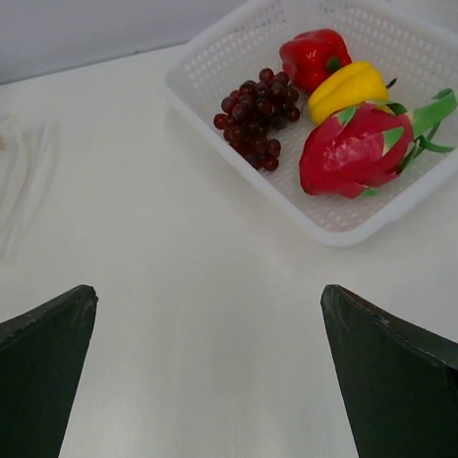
From the wrist camera view, is the basket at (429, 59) on the gripper's left side? (yes/no)
No
From the wrist camera view, is the pepper at (356, 84) on the gripper's left side? (yes/no)
No
